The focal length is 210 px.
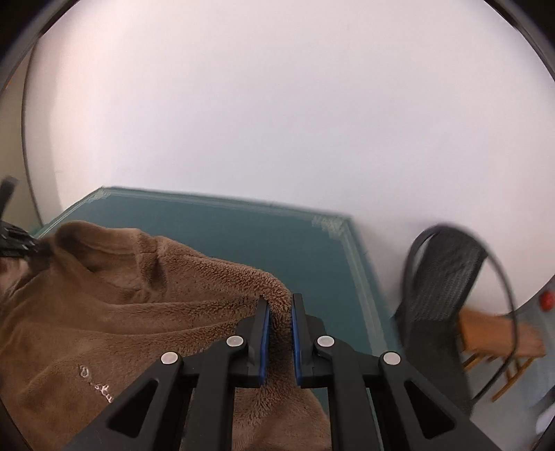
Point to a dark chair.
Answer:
[447, 278]

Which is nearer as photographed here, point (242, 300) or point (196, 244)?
point (242, 300)

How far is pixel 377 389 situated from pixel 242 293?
0.088 meters

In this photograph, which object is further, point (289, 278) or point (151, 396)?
point (289, 278)

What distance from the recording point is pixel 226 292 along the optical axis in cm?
12.6

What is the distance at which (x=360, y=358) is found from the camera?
0.221ft

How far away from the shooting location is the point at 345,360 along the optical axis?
65 mm

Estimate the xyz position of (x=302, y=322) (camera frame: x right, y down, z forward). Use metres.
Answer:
(0.010, 0.036, 0.091)

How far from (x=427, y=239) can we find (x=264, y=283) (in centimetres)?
61.9

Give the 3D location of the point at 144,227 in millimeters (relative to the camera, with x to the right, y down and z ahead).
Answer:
(-253, -26, 346)

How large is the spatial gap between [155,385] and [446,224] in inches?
28.30

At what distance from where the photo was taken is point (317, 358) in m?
0.071

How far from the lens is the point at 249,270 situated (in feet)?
0.403

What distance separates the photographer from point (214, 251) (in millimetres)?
324

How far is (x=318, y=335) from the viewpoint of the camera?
86 mm

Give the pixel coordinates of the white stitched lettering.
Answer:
(99,387)

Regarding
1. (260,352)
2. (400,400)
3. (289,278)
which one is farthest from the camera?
(289,278)

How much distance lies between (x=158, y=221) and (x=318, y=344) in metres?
0.393

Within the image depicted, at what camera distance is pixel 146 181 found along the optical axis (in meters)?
0.531
